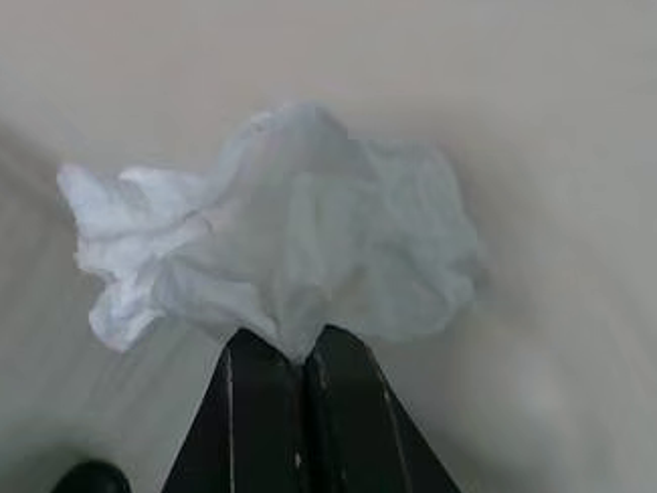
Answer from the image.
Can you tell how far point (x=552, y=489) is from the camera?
About 23.6 centimetres.

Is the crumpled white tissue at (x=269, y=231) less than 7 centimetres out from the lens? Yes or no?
No

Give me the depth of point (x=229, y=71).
Close to 27.1 centimetres.

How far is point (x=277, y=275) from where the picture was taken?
9.9 centimetres, roughly.

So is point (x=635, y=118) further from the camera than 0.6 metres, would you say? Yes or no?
No

